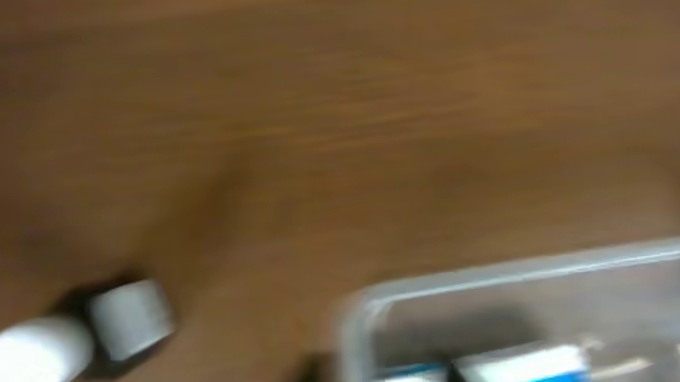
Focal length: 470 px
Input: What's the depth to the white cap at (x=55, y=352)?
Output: Estimated at 19.0 cm.
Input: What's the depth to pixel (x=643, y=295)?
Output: Estimated at 29.1 cm.
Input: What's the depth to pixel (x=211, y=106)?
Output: Estimated at 31.0 cm.
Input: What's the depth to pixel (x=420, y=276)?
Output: Estimated at 29.6 cm.
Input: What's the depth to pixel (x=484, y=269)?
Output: Estimated at 29.5 cm.
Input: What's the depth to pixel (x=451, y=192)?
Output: Estimated at 30.0 cm.
